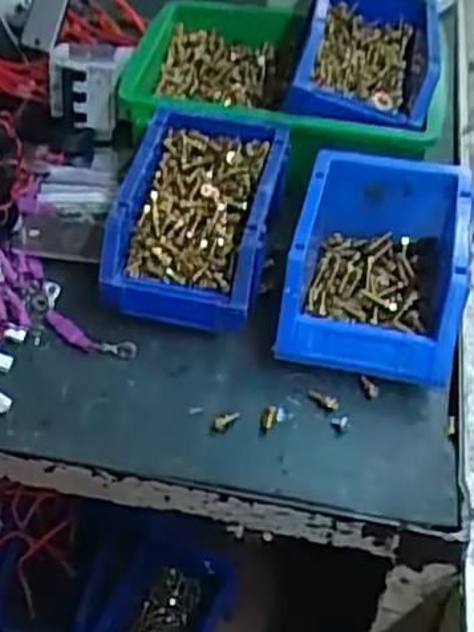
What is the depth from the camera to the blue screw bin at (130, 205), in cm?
60.5
